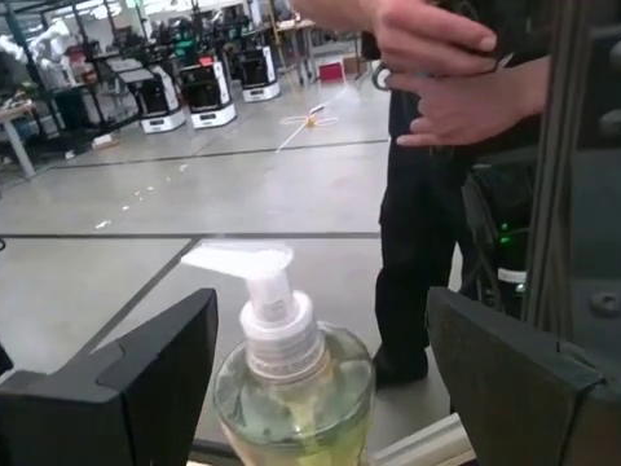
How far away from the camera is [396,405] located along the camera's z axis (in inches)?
53.77

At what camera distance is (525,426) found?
72 mm

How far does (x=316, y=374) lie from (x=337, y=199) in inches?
109.85

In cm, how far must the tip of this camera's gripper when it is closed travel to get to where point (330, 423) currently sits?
5.5

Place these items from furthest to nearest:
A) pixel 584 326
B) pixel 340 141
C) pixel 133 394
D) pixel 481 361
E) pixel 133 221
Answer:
pixel 340 141 > pixel 133 221 > pixel 584 326 > pixel 481 361 > pixel 133 394

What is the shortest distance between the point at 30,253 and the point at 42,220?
26.03 inches

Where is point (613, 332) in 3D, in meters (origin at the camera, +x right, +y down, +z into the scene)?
(0.095, 0.031, 0.136)

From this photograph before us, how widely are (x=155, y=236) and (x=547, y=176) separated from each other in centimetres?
293.4

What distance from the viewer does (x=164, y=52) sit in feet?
18.54

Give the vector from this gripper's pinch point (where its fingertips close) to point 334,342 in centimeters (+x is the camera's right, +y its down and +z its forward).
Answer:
(0.5, 2.2, 5.1)

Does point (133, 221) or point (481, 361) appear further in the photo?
point (133, 221)

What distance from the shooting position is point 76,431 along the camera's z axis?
0.151 feet

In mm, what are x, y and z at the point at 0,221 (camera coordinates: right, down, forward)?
(-2857, -102, 3680)

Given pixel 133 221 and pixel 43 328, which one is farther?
pixel 133 221

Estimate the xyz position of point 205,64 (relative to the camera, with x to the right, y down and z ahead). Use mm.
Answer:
(-1436, -2289, 5614)

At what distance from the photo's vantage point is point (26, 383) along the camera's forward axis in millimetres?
382

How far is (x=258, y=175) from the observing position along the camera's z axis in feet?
11.89

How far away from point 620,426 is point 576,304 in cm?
9.7

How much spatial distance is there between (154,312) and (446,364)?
2135 mm

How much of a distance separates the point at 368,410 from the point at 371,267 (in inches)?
78.29

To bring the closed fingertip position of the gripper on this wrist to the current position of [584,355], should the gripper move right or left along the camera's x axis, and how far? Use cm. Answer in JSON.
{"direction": "right", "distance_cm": 4.2}

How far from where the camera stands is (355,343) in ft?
0.55

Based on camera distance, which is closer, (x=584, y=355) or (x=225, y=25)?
(x=584, y=355)

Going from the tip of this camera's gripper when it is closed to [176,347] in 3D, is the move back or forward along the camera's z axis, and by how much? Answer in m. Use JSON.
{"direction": "back", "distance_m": 0.035}

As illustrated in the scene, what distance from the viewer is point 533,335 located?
0.08 meters

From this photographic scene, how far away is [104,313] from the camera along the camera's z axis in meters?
2.10

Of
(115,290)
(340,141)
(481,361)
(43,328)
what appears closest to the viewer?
(481,361)
